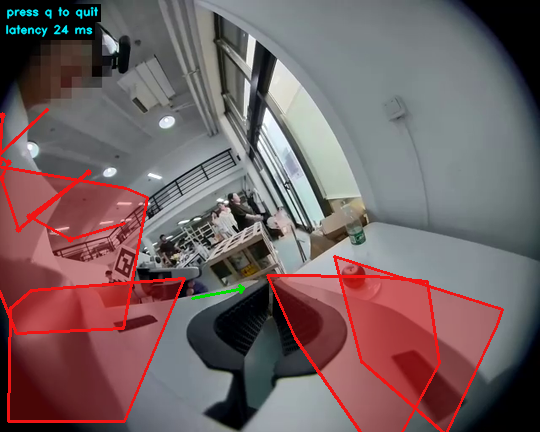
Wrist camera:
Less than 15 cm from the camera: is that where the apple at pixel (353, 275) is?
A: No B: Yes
A
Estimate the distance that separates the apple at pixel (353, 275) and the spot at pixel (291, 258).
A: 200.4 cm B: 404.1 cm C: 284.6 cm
A
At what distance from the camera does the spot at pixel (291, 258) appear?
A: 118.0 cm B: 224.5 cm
B
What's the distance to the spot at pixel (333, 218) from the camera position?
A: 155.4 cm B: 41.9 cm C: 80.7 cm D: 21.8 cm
C
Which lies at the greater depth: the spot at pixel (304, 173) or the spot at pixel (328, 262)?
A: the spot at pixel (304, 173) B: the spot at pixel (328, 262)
A
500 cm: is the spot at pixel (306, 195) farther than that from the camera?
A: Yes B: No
B
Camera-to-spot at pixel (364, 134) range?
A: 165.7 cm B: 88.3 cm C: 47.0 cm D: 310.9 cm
C
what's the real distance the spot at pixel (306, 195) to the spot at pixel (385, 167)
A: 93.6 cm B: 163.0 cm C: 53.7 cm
B
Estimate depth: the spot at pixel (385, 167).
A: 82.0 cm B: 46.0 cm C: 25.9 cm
B
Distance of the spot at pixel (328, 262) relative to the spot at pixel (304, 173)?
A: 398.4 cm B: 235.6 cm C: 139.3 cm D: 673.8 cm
C
